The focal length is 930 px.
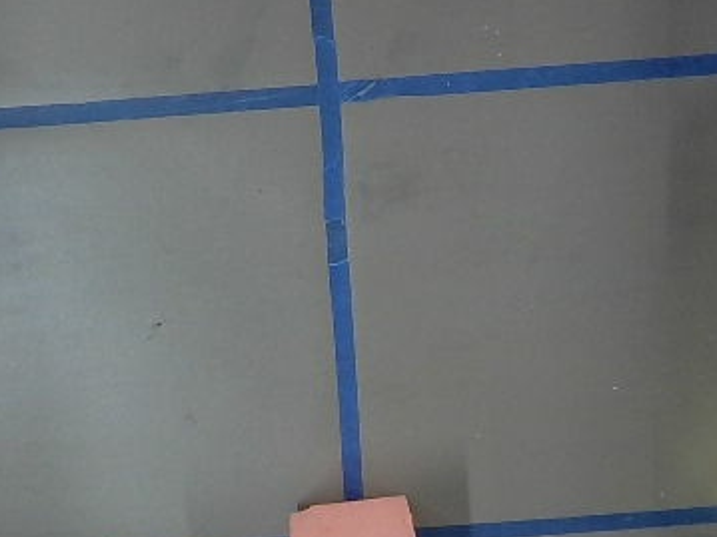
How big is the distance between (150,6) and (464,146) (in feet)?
0.535

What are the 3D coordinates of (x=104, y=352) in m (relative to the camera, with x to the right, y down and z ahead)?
(-0.129, 0.043, 0.470)

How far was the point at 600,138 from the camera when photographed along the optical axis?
455 millimetres

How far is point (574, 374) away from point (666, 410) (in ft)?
0.175

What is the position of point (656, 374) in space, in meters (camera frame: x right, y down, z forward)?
(0.153, 0.054, 0.490)

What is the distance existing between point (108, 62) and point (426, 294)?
0.630 feet

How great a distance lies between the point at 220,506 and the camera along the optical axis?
496 mm

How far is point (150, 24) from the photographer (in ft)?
1.403

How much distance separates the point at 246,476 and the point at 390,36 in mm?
238

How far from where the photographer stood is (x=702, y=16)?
442 millimetres

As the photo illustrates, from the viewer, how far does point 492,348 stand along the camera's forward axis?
0.481 metres

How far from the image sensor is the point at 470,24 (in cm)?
43.7

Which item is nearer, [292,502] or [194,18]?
[194,18]

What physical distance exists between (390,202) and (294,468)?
0.493 ft

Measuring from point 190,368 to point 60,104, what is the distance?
5.76 inches

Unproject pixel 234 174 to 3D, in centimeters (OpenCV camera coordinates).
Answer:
(-6.0, -4.6, 44.9)

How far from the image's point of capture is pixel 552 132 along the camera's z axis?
0.453 meters

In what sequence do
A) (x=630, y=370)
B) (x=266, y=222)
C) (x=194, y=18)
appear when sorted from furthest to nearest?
1. (x=630, y=370)
2. (x=266, y=222)
3. (x=194, y=18)

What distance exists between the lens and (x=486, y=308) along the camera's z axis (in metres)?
0.475

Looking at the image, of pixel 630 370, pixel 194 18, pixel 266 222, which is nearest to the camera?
pixel 194 18

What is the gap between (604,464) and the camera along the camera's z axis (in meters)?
0.502

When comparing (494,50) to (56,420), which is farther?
(56,420)
